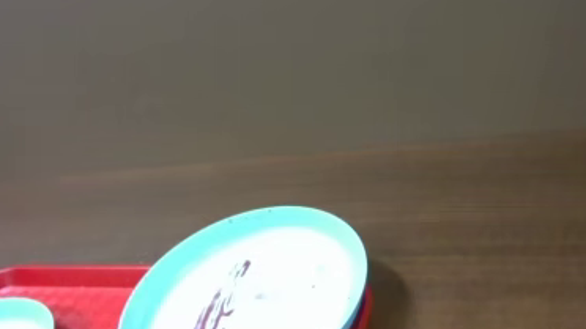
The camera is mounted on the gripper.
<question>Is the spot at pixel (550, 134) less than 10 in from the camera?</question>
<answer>no</answer>
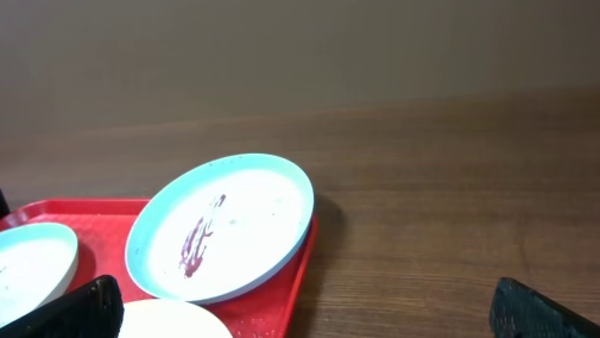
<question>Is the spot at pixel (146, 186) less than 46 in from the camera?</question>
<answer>yes</answer>
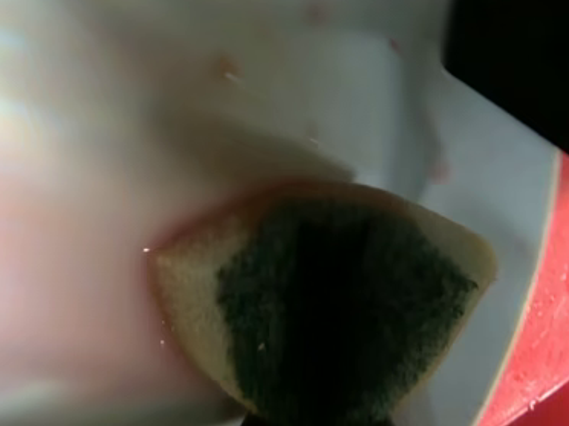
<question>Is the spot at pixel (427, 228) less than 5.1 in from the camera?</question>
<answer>yes</answer>
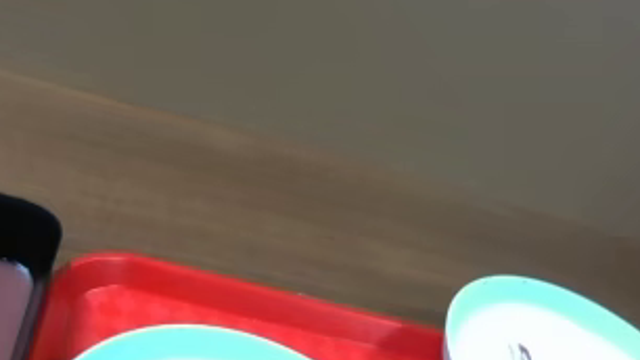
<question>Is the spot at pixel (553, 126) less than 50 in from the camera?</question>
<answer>yes</answer>
